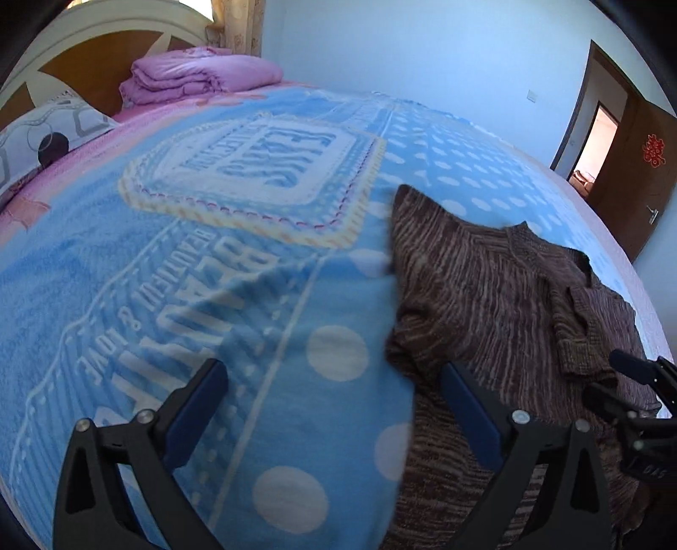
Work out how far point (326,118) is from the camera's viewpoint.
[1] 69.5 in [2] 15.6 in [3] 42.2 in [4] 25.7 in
2
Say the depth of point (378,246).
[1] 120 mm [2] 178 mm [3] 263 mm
2
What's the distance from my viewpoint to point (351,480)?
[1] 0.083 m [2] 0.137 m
1
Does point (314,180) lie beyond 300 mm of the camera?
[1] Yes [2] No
2
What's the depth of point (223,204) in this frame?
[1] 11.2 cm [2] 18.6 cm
2
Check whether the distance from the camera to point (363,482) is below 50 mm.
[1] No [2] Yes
1
